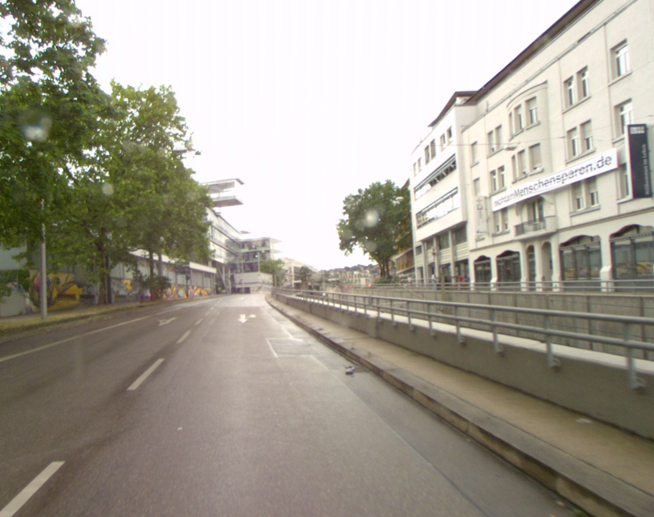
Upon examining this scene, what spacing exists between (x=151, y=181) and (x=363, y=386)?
19690 millimetres

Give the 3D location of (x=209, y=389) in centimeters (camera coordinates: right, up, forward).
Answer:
(-194, -213, 737)

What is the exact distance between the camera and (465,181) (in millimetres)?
49532

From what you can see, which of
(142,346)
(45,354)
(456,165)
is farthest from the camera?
(456,165)

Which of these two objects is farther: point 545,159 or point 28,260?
point 545,159

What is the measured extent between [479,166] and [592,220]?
14694 millimetres

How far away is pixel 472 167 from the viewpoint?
48.6 meters

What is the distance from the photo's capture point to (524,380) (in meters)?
5.84

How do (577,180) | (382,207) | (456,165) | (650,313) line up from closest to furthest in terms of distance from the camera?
(650,313) → (577,180) → (456,165) → (382,207)

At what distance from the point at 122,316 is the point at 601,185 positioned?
3000 cm

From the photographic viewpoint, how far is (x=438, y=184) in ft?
183

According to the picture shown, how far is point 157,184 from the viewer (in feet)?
90.3

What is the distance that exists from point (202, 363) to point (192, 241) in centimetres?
2901

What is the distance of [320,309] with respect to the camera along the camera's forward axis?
1888 cm

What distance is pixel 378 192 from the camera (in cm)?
7995

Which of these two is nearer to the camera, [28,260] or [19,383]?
[19,383]

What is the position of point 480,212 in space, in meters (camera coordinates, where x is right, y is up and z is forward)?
(12.77, 3.81, 45.59)

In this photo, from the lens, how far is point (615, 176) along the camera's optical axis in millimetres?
32274

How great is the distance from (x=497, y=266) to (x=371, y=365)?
126 ft

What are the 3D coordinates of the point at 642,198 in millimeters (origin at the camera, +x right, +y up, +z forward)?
(16165, 3034, 29425)

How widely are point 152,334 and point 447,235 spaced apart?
4799 centimetres

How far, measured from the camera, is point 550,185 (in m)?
36.9

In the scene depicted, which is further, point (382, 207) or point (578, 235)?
point (382, 207)
